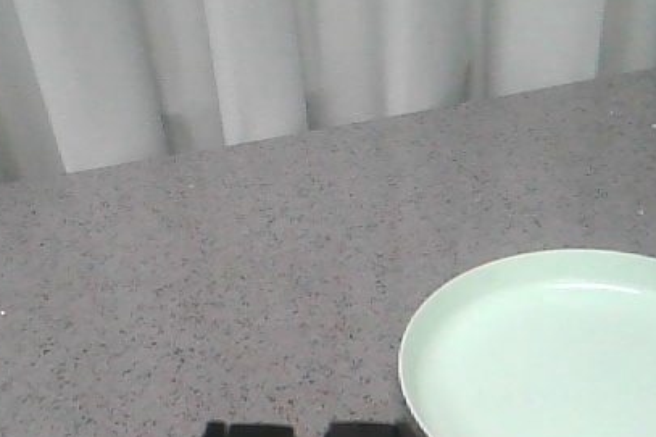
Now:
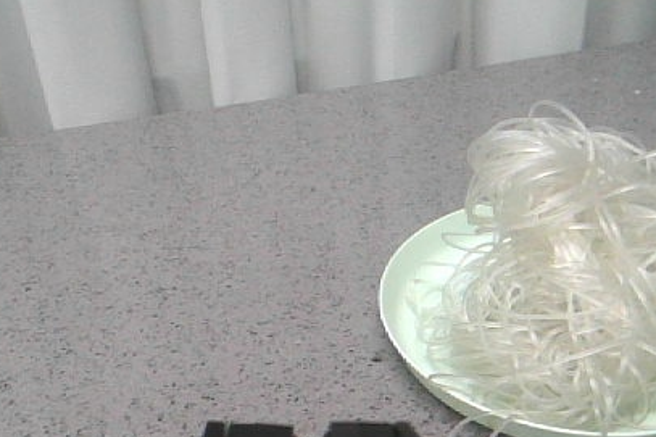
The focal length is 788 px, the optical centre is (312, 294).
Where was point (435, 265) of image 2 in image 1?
[455, 325]
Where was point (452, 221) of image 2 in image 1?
[471, 279]
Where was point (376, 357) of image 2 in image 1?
hidden
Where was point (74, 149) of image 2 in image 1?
[87, 193]
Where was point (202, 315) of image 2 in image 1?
[221, 380]
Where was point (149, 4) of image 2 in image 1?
[158, 43]
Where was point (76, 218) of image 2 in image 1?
[91, 271]
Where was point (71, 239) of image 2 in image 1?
[87, 295]
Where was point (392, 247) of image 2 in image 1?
[410, 303]
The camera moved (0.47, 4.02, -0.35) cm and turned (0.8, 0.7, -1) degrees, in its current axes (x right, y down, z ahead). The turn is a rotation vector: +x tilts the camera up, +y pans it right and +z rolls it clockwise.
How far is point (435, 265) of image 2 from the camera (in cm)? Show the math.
Match in image 1: (455, 325)
Lens distortion: small
With the camera's turn undone = (455, 325) rotated by (-0.8, -0.7, 1) degrees = (445, 338)
Shift in y = 338 - 265 = 73 px
Pixels from centre = 338 - 294 = 44 px
Depth = (focal length × move down - pixels from centre × move ahead) / shift = (788 × 4.02 - 44 × (-0.35)) / 73 = (3167.76 - (-15.4)) / 73 = 3183.16 / 73 = 43.6 cm
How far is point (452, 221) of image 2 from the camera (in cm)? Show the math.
Match in image 1: (471, 279)
Lens distortion: small
With the camera's turn undone = (471, 279) rotated by (-0.8, -0.7, 1) degrees = (461, 293)
Shift in y = 293 - 221 = 72 px
Pixels from centre = 293 - 294 = -1 px
Depth = (focal length × move down - pixels from centre × move ahead) / shift = (788 × 4.02 - (-1) × (-0.35)) / 72 = (3167.76 - 0.35) / 72 = 3167.41 / 72 = 44.0 cm
